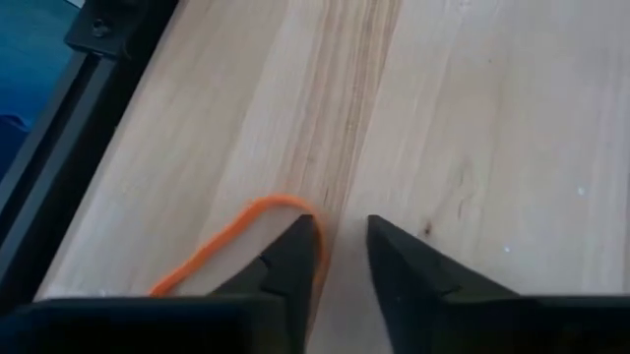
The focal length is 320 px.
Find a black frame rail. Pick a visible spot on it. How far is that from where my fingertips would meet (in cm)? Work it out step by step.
Where the fingertips would meet: pixel (344, 230), depth: about 10.9 cm
Black frame rail: pixel (114, 33), depth: about 12.4 cm
Forward = object depth - fingertip depth = 12.4 - 10.9 = 1.5 cm
Right of the fingertips: about -8.8 cm
Down from the fingertips: about -7.4 cm
Total distance = sqrt(forward^2 + right^2 + down^2) = sqrt(1.5^2 + (-8.8)^2 + (-7.4)^2) = 11.6 cm
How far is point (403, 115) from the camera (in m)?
0.116
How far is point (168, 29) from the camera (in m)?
0.129
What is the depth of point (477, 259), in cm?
10.4
